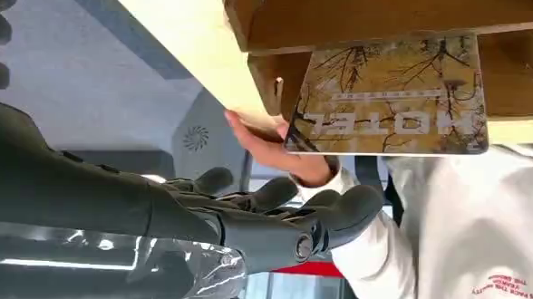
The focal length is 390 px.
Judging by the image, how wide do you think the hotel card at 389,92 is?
It measures about 5.4 centimeters.
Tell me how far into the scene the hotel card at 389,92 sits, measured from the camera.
Somewhere near 11.7 centimeters.
